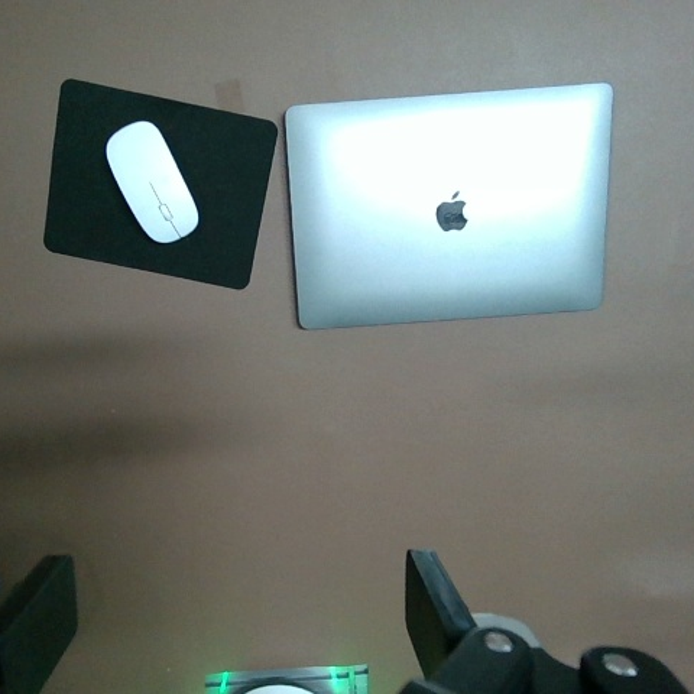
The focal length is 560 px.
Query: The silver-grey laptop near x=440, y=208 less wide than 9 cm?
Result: No.
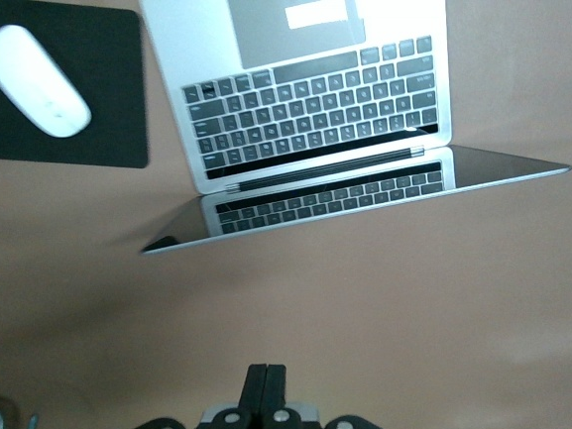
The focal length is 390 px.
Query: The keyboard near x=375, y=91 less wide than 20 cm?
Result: Yes.
